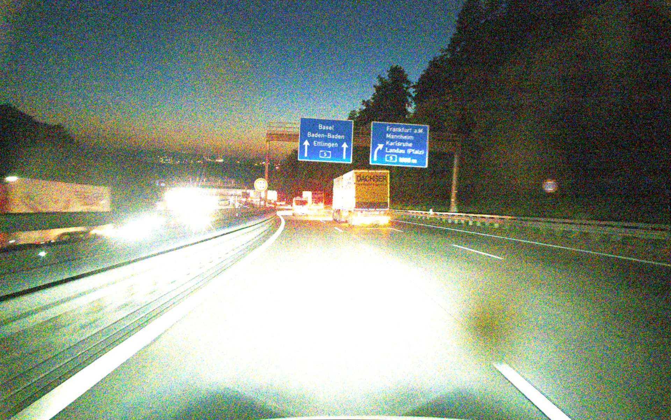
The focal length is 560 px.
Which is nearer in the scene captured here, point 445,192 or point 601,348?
point 601,348

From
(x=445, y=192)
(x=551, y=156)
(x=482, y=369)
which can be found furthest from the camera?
(x=445, y=192)

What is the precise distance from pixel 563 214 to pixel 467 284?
1054 inches

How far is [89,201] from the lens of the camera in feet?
118

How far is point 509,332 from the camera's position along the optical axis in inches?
274

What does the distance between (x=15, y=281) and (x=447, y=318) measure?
5.32 m

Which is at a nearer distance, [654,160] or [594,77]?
[654,160]

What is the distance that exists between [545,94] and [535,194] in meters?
23.3

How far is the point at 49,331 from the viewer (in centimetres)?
673

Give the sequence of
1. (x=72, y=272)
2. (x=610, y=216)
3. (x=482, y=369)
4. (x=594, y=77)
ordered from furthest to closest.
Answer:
(x=594, y=77), (x=610, y=216), (x=72, y=272), (x=482, y=369)

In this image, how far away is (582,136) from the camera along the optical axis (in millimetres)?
38903

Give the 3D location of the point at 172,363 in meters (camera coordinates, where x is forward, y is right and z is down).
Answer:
(5.57, -1.66, 1.48)

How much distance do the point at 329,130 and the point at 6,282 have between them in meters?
50.8

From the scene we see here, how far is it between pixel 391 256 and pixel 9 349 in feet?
42.9

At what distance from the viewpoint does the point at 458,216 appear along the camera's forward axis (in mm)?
49555

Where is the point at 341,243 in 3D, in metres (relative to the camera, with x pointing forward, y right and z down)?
(23.52, 0.03, 1.47)

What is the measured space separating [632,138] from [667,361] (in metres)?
33.5

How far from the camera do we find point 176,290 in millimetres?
10426

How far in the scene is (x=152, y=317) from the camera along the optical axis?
795 centimetres

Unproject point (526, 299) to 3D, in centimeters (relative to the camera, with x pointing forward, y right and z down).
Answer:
(947, 312, 148)

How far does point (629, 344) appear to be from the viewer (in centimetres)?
636

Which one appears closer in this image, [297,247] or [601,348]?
[601,348]

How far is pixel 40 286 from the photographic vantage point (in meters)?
5.47
